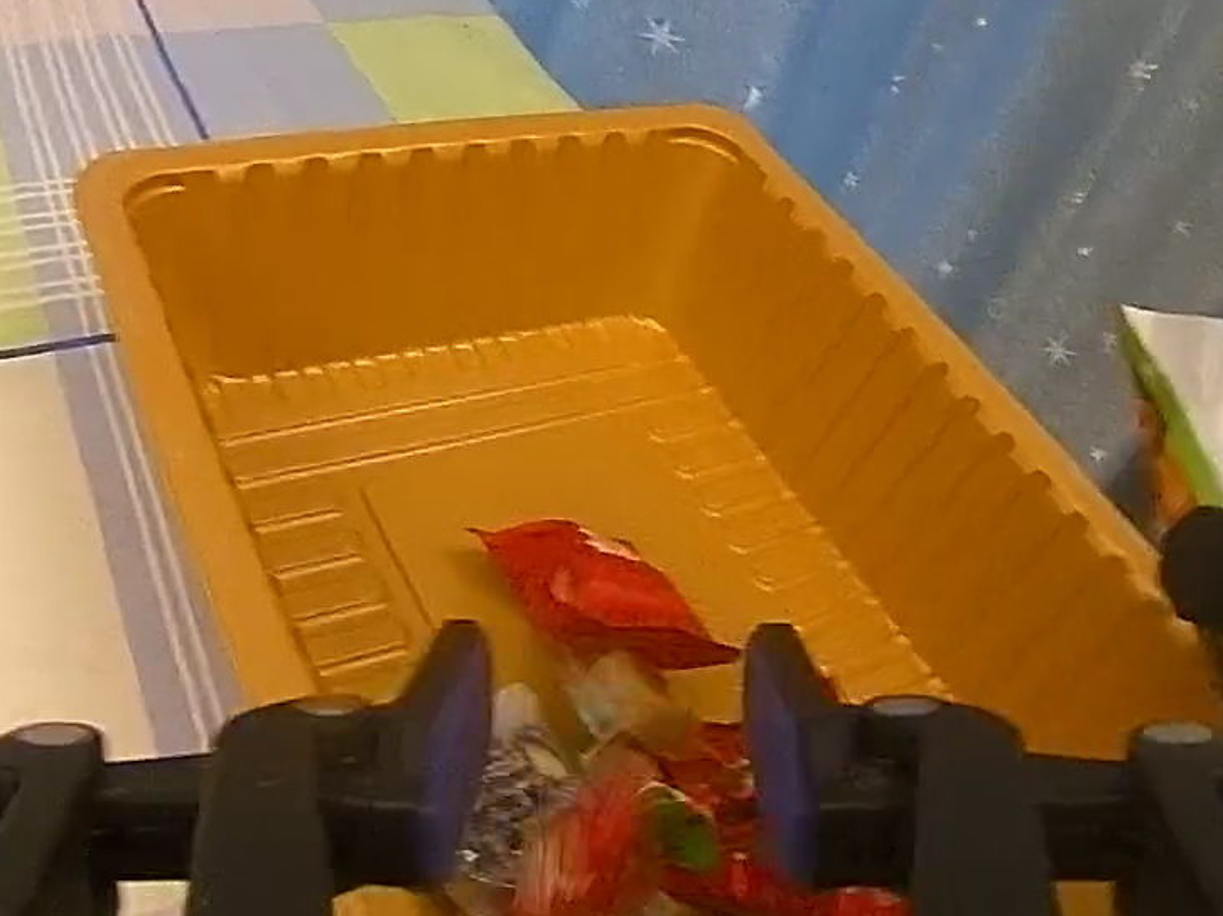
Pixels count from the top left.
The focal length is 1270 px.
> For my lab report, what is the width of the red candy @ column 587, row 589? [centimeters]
2.7
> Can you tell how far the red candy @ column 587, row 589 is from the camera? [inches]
11.0
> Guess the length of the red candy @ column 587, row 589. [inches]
2.3
